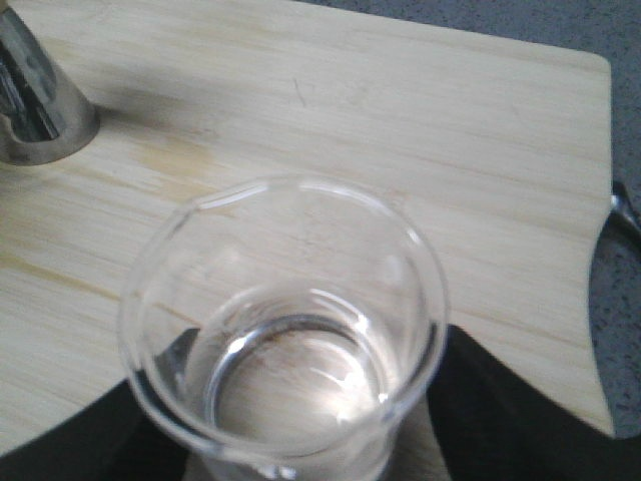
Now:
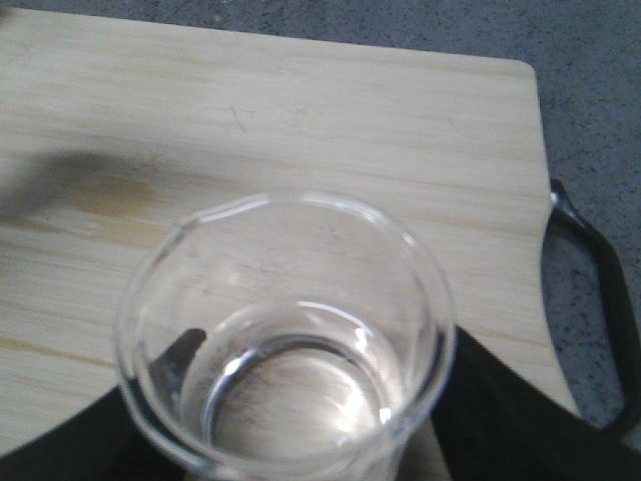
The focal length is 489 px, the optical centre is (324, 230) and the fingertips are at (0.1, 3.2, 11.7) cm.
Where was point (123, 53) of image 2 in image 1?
[195, 17]
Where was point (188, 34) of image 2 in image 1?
[260, 3]
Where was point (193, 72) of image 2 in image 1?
[260, 41]
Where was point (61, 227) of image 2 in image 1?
[127, 182]
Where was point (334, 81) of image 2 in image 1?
[398, 61]
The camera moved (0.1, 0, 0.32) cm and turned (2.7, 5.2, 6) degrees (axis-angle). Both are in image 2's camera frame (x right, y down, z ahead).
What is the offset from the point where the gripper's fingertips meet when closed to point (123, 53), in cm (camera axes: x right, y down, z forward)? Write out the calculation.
Same point in image 1: (195, 17)
Lens distortion: small
With the camera's turn undone = (195, 17) rotated by (-2.7, -5.2, -6) degrees = (128, 55)
Shift in x = 128 - 123 = 5 px, too small to triangulate
Depth ≈ 23.6 cm
Right of the camera ≈ -9.6 cm
Down from the camera ≈ -8.4 cm
Offset = (right, down, depth) - fingertips = (-9.6, -8.4, 23.6) - (0.1, 3.2, 11.7) = (-9.7, -11.6, 11.9) cm
Would the fingertips close on that exact spot? no
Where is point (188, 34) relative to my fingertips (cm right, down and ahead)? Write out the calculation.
Same point in image 1: (260, 3)
Lens distortion: small
With the camera's turn undone = (260, 3) rotated by (-2.7, -5.2, -6) degrees = (194, 37)
Shift in x = 194 - 188 = 6 px, too small to triangulate
Depth ≈ 24.9 cm
Right of the camera = (x - centre x) · depth / focal length = (188 - 324) · 24.9 / 489 = -6.9 cm
Down from the camera = (y - centre y) · depth / focal length = (34 - 230) · 24.9 / 489 = -10.0 cm
Offset = (right, down, depth) - fingertips = (-6.9, -10.0, 24.9) - (0.1, 3.2, 11.7) = (-7.0, -13.2, 13.2) cm
Would the fingertips close on that exact spot? no
